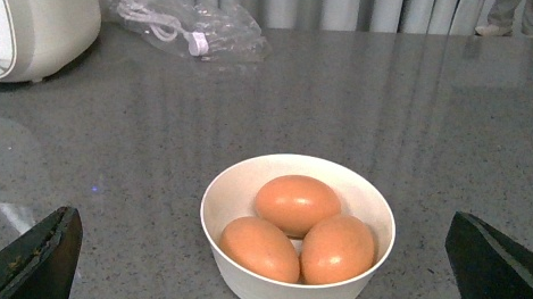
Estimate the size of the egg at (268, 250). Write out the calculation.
Real size ≈ 5.0 cm
Edges: (224, 228), (299, 266)
Size in the image = √((299 - 224)² + (266 - 228)²) = 84 px
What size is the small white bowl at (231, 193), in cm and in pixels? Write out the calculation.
Real size ≈ 11.3 cm
Edges: (220, 175), (363, 286)
Size in the image = √((363 - 220)² + (286 - 175)²) = 181 px
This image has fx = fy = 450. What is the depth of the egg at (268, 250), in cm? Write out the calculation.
Distance from the camera = focal length · real size / size in the image = 450 · 5.0 / 84 = 26.8 cm
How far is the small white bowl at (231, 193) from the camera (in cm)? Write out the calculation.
Distance from the camera = focal length · real size / size in the image = 450 · 11.3 / 181 = 28.1 cm
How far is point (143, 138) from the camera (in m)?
0.436
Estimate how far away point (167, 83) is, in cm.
54.4
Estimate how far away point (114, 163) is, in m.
0.400
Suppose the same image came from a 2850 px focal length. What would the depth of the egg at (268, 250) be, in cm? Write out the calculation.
Distance from the camera = focal length · real size / size in the image = 2850 · 5.0 / 84 = 169.6 cm
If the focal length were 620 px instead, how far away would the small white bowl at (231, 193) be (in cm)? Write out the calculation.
Distance from the camera = focal length · real size / size in the image = 620 · 11.3 / 181 = 38.7 cm
